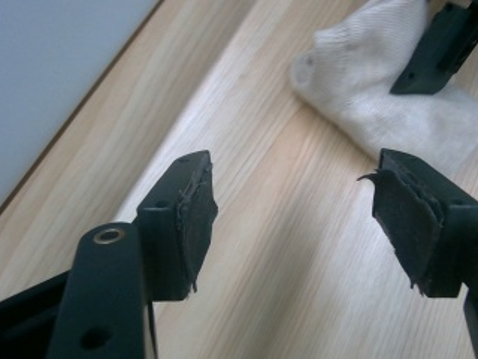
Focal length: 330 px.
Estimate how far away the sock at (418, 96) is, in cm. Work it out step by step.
Actual span ≈ 7.9 cm
Endpoints: (334, 26), (477, 146)
Span in pixels = √((477 − 334)² + (146 − 26)²) = 187 px
Depth = focal length × actual span / span in pixels = 330 × 7.9 / 187 = 13.9 cm
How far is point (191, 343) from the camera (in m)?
0.13
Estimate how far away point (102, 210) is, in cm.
14.3
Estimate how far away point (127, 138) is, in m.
0.15
